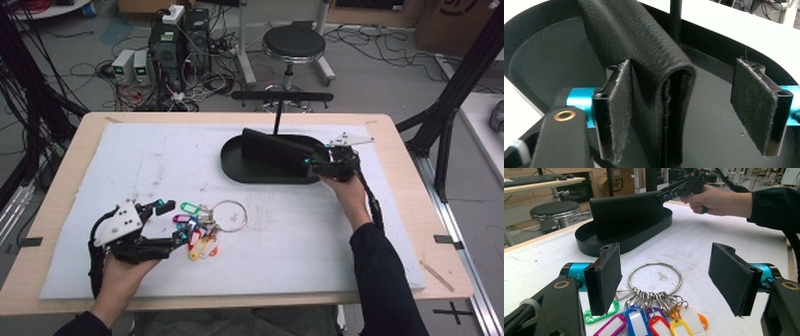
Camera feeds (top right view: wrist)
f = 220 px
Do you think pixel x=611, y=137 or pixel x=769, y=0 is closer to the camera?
pixel x=611, y=137
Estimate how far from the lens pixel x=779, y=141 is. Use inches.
3.1
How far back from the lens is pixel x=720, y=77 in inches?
8.1
